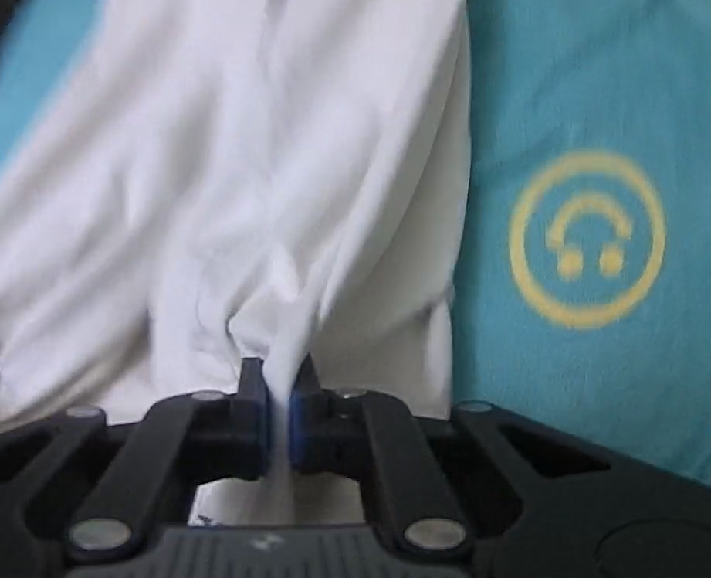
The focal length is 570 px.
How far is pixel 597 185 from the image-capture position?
0.847 ft

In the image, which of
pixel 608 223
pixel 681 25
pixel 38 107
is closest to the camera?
pixel 608 223

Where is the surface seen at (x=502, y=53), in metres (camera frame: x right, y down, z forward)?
(0.082, -0.123, 0.283)

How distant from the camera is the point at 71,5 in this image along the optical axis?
0.419 metres

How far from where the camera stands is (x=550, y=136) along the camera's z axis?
0.881 ft

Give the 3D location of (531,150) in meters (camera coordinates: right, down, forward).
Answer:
(0.088, -0.066, 0.269)

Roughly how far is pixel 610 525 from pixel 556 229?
214mm

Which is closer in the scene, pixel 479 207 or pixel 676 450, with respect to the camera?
pixel 676 450

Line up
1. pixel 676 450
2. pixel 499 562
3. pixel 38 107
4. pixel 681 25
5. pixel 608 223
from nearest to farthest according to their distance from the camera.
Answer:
pixel 499 562 → pixel 676 450 → pixel 608 223 → pixel 681 25 → pixel 38 107

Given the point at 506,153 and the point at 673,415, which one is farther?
the point at 506,153

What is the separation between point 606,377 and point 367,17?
208mm

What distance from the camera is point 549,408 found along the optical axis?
9.32 inches

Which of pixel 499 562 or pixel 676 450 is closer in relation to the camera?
pixel 499 562

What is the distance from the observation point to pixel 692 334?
0.231 m

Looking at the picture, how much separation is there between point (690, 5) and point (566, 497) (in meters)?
0.350

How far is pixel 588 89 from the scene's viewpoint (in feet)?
0.893

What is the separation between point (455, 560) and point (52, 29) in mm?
524

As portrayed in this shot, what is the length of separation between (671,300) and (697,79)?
135mm

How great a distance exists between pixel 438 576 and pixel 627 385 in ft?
0.683

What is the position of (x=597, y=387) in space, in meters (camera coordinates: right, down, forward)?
(0.106, 0.044, 0.234)

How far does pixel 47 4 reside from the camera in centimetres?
43.9

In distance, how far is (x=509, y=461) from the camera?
0.079m

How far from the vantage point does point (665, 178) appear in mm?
254
